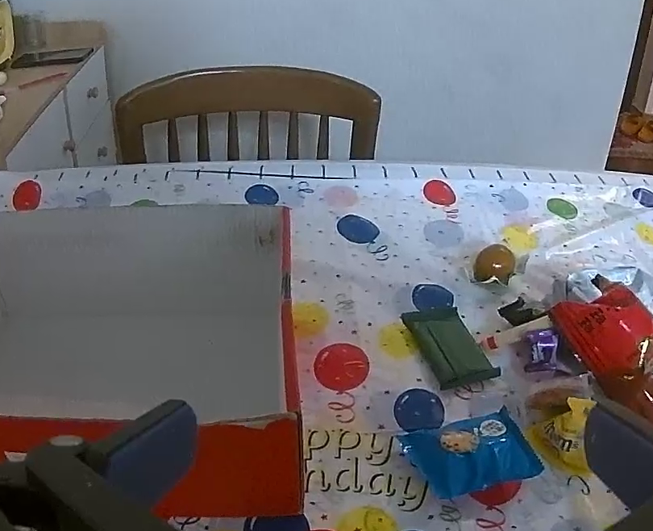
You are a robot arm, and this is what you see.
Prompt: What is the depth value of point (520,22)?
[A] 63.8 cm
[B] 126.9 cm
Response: B

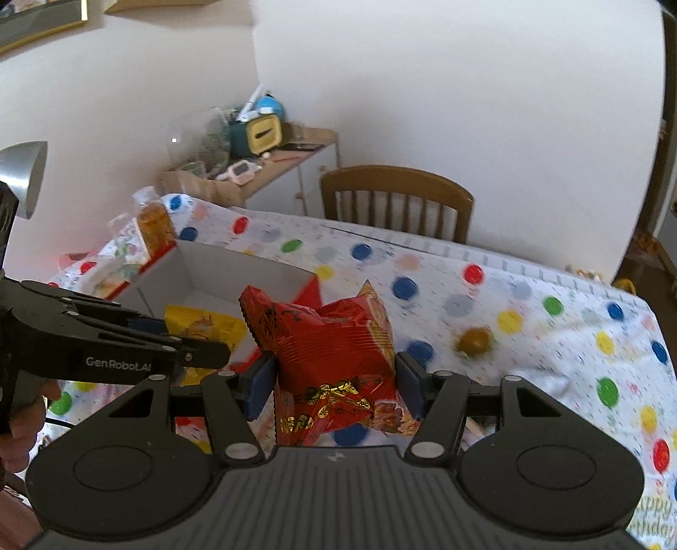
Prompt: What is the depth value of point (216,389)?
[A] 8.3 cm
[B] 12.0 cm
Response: A

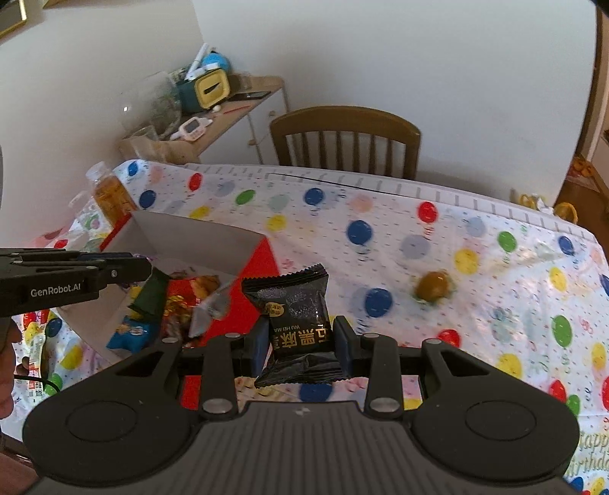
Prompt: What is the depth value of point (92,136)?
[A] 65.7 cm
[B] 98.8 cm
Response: A

